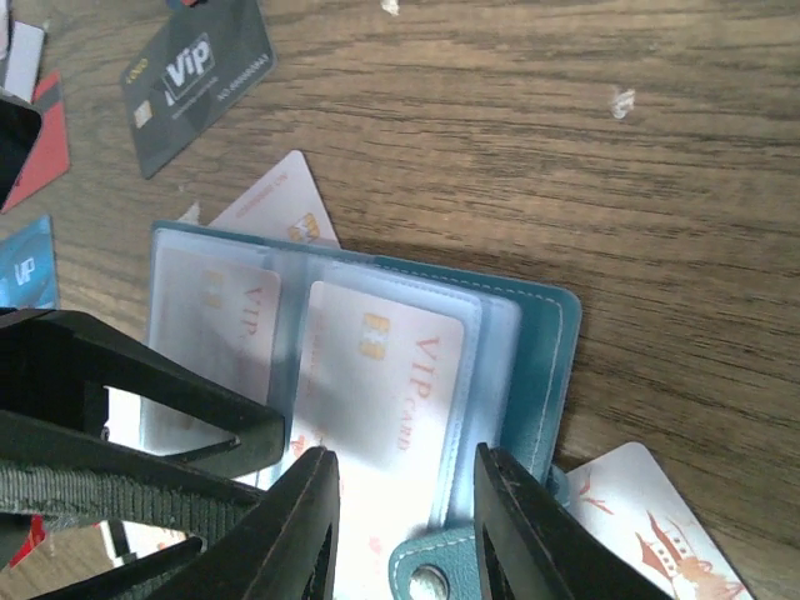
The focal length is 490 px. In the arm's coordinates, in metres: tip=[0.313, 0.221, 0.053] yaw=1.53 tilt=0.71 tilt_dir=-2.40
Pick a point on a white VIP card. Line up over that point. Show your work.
White VIP card: at (626, 503)
Spot straight below the gripper: (454, 450)
Gap right in the picture ≈ 0.036 m
Gap up in the picture ≈ -0.012 m
Picture right, in the arm's axes = (cos(yaw), sin(yaw)) = (cos(1.53), sin(1.53)) = (0.041, 0.999)
Picture up, in the arm's axes = (-sin(yaw), cos(yaw)) = (-0.999, 0.041)
Move = gap right × picture right + gap up × picture up = 0.036 × (0.041, 0.999) + (-0.012) × (-0.999, 0.041) = (0.013, 0.035) m
New position = tip + move = (0.313, 0.221) + (0.013, 0.035) = (0.326, 0.256) m
Distance to move = √(0.013² + 0.035²) = 0.037 m
Already lined up (within 0.02 m)? 0.037 ≥ 0.02, so no
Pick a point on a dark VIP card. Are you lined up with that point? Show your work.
Dark VIP card: at (206, 56)
Spot straight below the gripper: (454, 450)
Gap right in the picture ≈ -0.109 m
Gap up in the picture ≈ 0.132 m
Picture right, in the arm's axes = (cos(yaw), sin(yaw)) = (cos(1.53), sin(1.53)) = (0.041, 0.999)
Picture up, in the arm's axes = (-sin(yaw), cos(yaw)) = (-0.999, 0.041)
Move = gap right × picture right + gap up × picture up = -0.109 × (0.041, 0.999) + 0.132 × (-0.999, 0.041) = (-0.136, -0.103) m
New position = tip + move = (0.313, 0.221) + (-0.136, -0.103) = (0.177, 0.118) m
Distance to move = √((-0.136)² + (-0.103)²) = 0.171 m
Lined up (within 0.02 m)? 0.171 ≥ 0.02, so no
